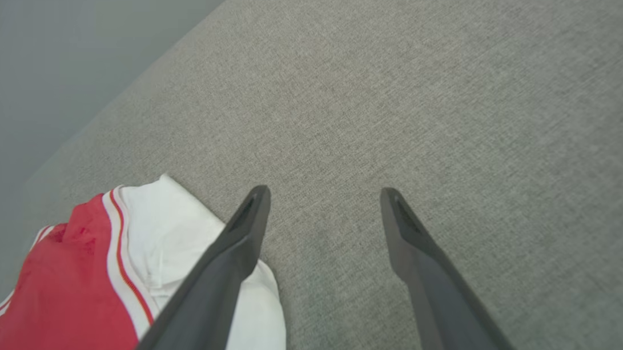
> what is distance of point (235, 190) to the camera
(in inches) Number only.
6.6
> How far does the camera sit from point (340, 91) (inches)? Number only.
6.6
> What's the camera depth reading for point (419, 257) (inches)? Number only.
3.0
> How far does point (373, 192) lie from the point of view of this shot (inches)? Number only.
5.4
